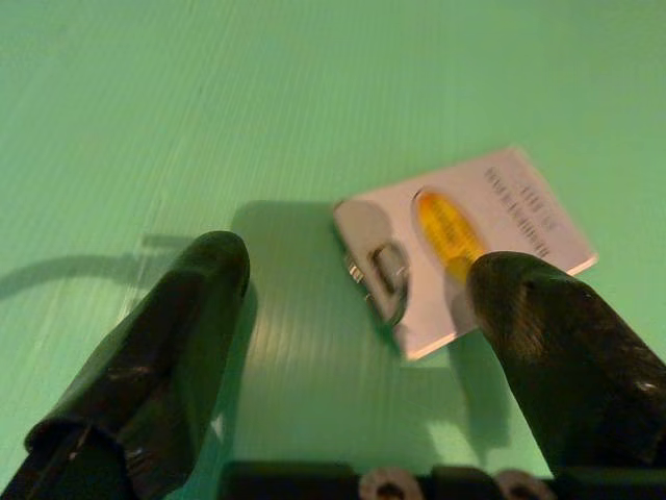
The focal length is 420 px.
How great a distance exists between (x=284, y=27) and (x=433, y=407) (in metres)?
0.146

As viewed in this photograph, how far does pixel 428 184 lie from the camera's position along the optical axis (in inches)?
5.21

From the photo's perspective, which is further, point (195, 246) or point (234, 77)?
point (234, 77)

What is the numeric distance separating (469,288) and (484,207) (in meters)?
0.033

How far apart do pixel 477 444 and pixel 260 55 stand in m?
0.145

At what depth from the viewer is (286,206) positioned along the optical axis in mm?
131

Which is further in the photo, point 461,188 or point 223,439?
point 461,188

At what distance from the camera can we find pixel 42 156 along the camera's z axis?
0.129 meters

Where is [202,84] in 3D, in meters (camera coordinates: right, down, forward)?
(-0.046, -0.056, 0.148)

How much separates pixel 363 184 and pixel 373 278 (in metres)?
0.037

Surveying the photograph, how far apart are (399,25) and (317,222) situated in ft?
0.327

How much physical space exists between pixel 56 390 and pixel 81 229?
0.044 m

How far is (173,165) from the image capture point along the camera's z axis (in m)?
0.134

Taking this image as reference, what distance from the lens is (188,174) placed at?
133mm

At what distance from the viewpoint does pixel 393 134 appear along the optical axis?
14.5 cm

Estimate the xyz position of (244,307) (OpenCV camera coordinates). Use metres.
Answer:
(-0.024, 0.017, 0.114)

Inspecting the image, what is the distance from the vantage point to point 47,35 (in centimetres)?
14.8

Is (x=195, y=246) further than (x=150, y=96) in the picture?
No

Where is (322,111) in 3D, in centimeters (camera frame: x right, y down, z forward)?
(-0.4, -4.6, 14.7)

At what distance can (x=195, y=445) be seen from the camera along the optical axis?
0.237ft

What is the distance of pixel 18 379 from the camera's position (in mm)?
99
